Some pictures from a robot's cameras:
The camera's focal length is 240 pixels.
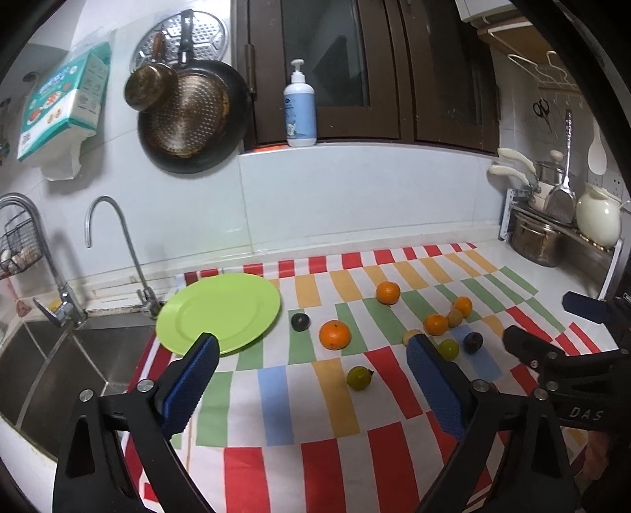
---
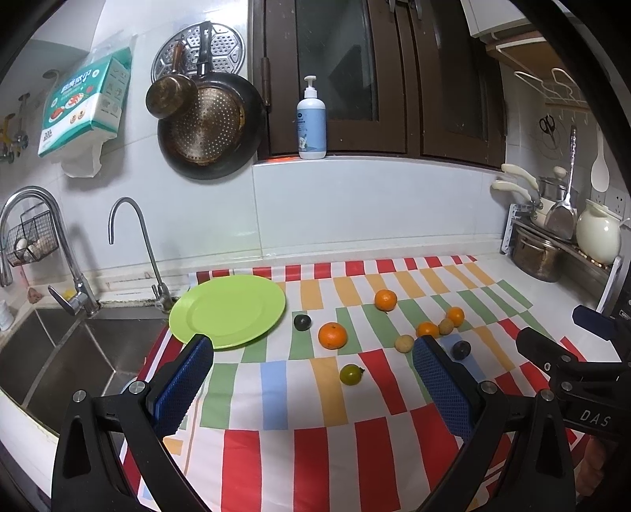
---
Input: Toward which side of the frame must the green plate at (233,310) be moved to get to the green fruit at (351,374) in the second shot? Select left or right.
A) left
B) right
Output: B) right
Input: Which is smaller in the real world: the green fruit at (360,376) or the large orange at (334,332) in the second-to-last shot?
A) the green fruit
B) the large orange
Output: A) the green fruit
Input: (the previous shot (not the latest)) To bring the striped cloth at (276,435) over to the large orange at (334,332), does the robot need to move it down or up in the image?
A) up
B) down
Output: A) up
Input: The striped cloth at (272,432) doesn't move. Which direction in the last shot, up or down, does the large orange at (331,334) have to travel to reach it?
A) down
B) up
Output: A) down
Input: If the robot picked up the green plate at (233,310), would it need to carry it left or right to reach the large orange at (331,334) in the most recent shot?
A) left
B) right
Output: B) right
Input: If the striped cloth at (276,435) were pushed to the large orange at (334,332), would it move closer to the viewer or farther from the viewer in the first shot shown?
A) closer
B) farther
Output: B) farther
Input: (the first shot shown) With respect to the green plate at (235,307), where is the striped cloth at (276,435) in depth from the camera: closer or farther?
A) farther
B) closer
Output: B) closer
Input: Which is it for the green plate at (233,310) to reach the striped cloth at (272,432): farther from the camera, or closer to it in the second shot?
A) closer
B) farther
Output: A) closer
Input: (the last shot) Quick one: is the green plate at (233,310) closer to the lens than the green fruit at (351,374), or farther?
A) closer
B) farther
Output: B) farther
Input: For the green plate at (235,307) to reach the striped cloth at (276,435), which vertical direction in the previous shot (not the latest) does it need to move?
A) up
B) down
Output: B) down
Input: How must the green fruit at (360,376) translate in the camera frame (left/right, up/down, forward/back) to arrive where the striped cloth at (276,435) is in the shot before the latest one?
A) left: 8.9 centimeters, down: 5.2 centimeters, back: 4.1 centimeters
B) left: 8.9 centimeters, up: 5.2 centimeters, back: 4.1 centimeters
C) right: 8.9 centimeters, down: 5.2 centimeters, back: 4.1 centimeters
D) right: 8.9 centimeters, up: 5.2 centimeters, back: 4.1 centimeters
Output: A) left: 8.9 centimeters, down: 5.2 centimeters, back: 4.1 centimeters
